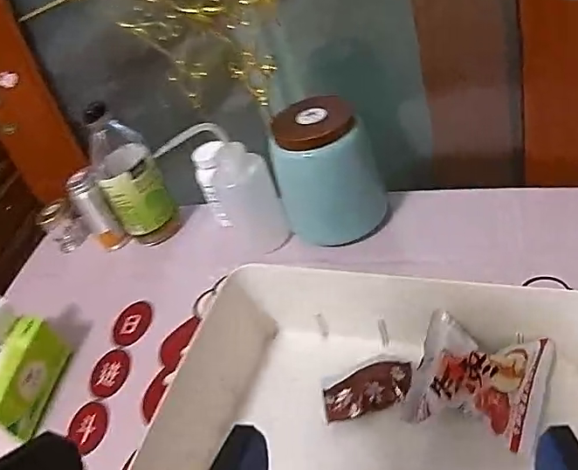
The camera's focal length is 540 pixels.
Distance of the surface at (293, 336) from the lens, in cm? around 50.2 cm
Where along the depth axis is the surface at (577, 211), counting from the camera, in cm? around 51.2 cm
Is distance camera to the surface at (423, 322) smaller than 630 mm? yep
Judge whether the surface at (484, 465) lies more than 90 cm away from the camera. nope
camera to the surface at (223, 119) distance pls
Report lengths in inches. around 26.9 in
